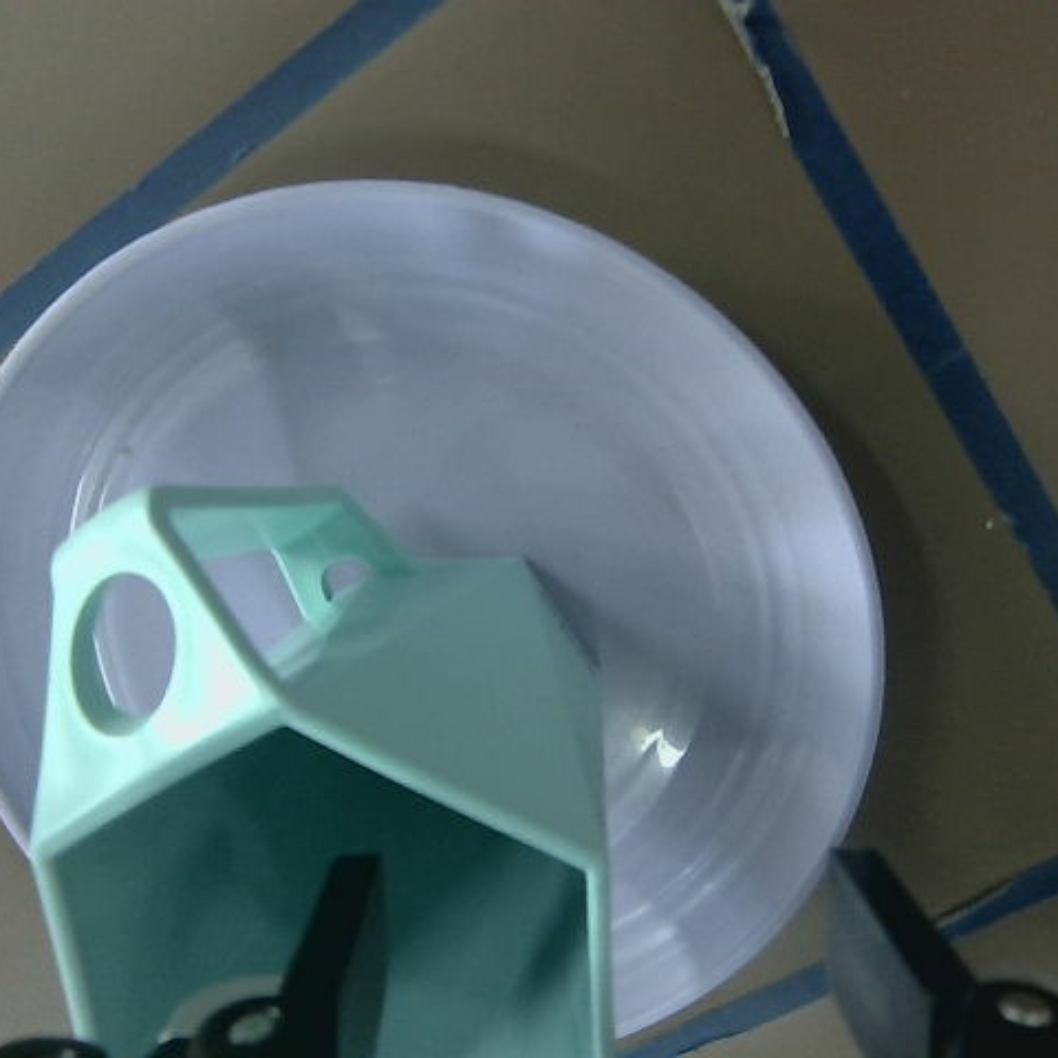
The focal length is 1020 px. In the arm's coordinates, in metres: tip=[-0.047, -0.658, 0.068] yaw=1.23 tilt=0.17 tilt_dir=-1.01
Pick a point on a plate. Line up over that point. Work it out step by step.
Plate: at (452, 353)
Spot straight below the gripper: (603, 899)
Gap right in the image: about -0.034 m
Gap up in the image: about 0.080 m
Image right, in the arm's axes = (cos(yaw), sin(yaw)) = (cos(1.23), sin(1.23)) = (0.334, 0.942)
Image up, in the arm's axes = (-sin(yaw), cos(yaw)) = (-0.942, 0.334)
Move = gap right * image right + gap up * image up = -0.034 * (0.334, 0.942) + 0.080 * (-0.942, 0.334) = (-0.087, -0.005) m
New position = tip + move = (-0.047, -0.658) + (-0.087, -0.005) = (-0.134, -0.663) m
Distance to move = sqrt((-0.087)^2 + (-0.005)^2) = 0.087 m
Already lined up (within 0.02 m)? 0.087 >= 0.02, so no
